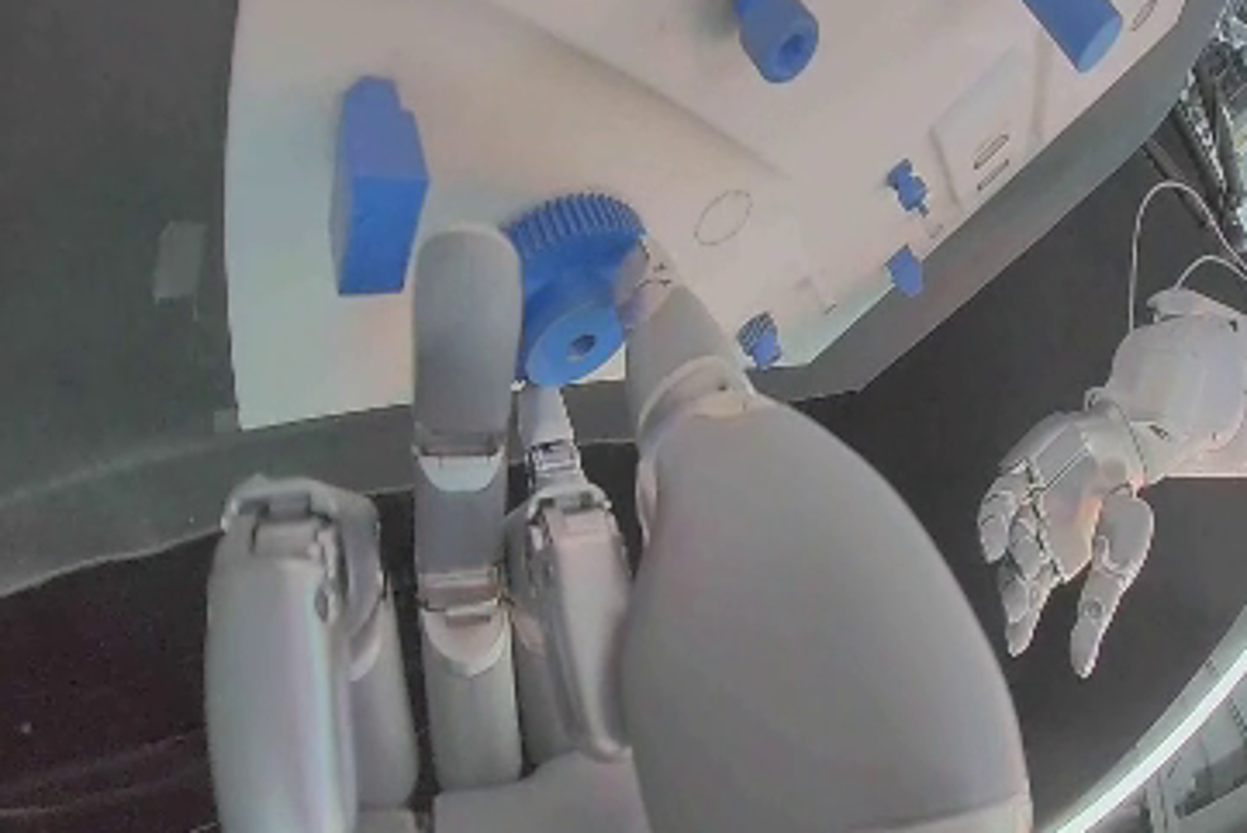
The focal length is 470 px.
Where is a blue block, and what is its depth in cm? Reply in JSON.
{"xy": [385, 188], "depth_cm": 5.5}
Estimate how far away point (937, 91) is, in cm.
14.5
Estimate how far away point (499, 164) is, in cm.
9.3
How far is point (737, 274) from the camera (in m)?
0.20
